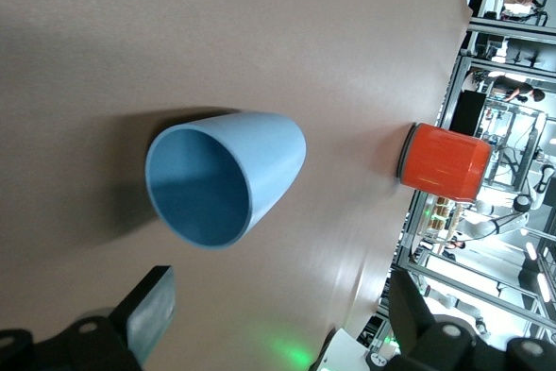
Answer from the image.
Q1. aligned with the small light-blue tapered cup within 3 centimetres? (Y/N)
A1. N.

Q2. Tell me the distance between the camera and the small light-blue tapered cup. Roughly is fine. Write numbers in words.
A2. Twenty-eight centimetres.

